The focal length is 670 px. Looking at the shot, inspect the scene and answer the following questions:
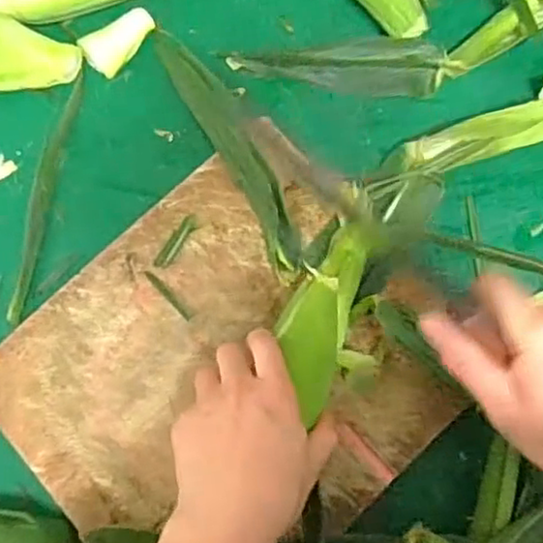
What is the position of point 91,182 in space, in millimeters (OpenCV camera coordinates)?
(-140, -70, 521)

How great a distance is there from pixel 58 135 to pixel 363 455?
331 millimetres

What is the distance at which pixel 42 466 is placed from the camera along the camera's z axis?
18.71 inches

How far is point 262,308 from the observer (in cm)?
49.5

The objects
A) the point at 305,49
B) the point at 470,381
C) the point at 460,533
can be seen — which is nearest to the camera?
the point at 470,381

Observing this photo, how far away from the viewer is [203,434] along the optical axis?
39.5cm

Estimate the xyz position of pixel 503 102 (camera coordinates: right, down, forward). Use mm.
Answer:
(189, -138, 541)

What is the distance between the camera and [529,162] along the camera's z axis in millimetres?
519

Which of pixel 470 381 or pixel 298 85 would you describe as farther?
pixel 298 85

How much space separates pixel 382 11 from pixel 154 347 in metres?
0.31

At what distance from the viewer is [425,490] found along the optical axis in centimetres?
48.7

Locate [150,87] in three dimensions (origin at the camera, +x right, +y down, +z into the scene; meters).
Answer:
(-0.097, -0.147, 0.530)

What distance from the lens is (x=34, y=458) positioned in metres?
0.48

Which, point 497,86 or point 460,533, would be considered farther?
point 497,86

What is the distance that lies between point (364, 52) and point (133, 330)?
27.4cm

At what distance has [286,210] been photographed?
1.640ft

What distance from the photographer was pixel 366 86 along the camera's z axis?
1.695 ft

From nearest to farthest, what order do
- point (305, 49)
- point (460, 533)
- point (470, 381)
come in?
point (470, 381) < point (460, 533) < point (305, 49)

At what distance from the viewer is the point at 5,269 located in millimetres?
511

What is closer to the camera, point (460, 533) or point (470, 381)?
point (470, 381)

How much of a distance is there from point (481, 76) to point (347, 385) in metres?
0.27

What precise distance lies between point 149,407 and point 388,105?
0.955ft

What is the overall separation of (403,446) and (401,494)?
0.04 metres
